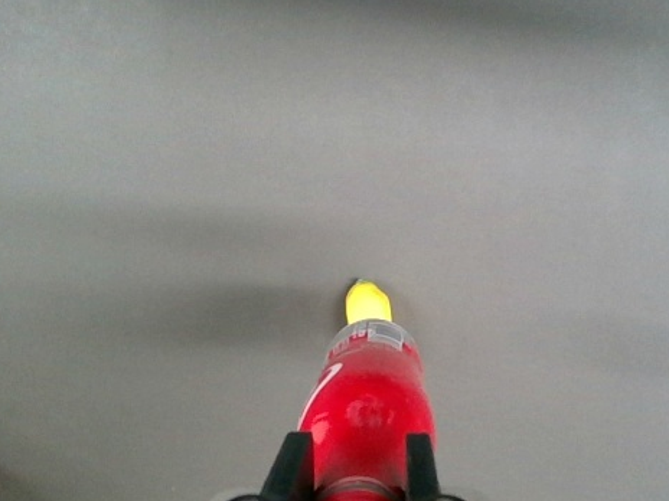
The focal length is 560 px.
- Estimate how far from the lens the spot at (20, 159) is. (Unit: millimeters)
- About 529mm.
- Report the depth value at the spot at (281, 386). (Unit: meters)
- About 0.57m.
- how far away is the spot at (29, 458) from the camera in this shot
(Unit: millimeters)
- About 607mm.
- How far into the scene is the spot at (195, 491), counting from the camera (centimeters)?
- About 61cm.
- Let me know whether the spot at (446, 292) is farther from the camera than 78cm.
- No.
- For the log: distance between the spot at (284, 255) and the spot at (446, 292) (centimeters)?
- About 16cm.
